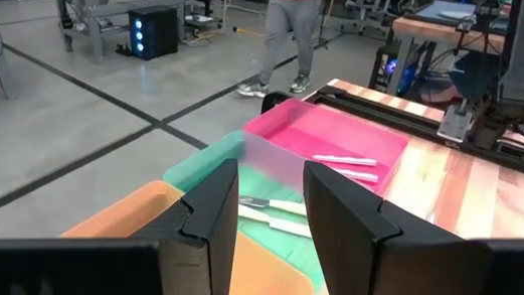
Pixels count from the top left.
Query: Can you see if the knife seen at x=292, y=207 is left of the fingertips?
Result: no
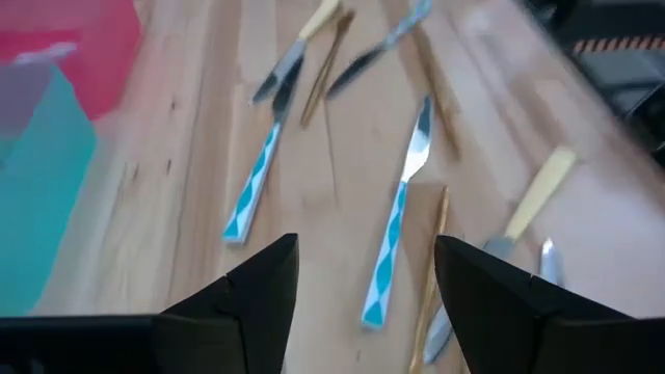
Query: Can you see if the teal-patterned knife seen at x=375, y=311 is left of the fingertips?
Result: no
